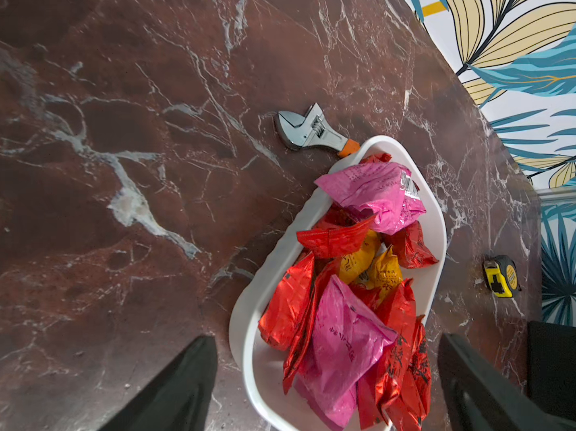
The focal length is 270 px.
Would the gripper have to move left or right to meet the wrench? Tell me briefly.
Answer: The answer is left.
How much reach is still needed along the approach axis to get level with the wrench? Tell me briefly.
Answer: 8.3 inches.
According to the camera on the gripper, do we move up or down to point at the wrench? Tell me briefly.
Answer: Up, in its own frame.
